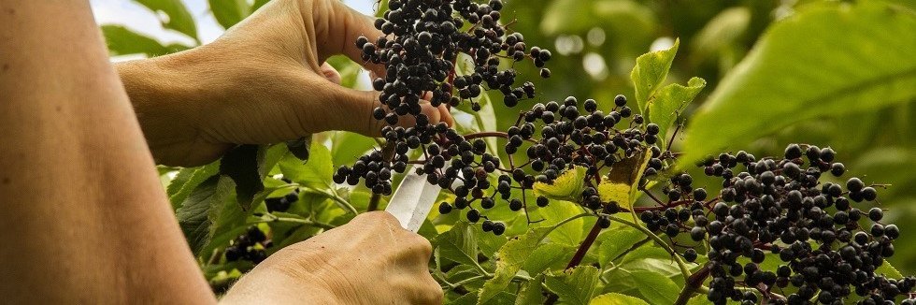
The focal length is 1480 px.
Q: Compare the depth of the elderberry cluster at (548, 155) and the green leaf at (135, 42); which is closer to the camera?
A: The elderberry cluster
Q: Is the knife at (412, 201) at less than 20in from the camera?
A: No
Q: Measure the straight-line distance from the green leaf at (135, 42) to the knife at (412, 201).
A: 12.1in
